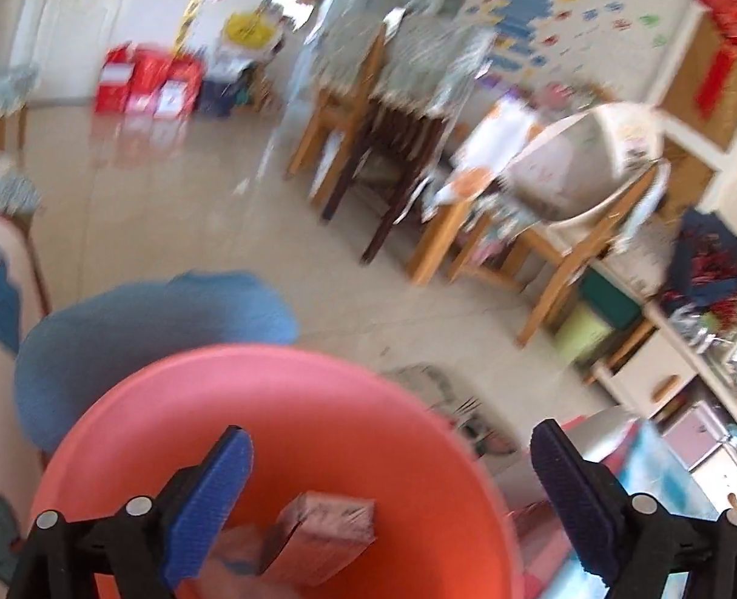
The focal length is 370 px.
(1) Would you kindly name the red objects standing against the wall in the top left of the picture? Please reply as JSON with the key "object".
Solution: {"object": "red bags or boxes"}
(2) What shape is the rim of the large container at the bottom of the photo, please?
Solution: Round
(3) How far is the spot at pixel 273,55 from me, looking through this camera? I need it in centimetres. Roughly is fine. Number only.
Solution: 251
(4) Give an estimate of the distance between the point near 463,409 and the pink bucket near 202,409. I need it in centimetres. Roughly is fine. Number only.
Solution: 48
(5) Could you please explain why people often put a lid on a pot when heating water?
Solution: A lid traps heat and steam, so the water boils faster and uses less energy.
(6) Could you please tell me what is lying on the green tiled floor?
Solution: The tiled floor is actually beige rather than green, and a grey item with a dark printed pattern appears to be lying on it.
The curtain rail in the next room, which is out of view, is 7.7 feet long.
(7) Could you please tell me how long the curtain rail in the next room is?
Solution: 7.7 feet
(8) From the camera's point of view, is the spot at pixel 602,152 or the spot at pixel 645,284 farther away?
Solution: spot at pixel 645,284
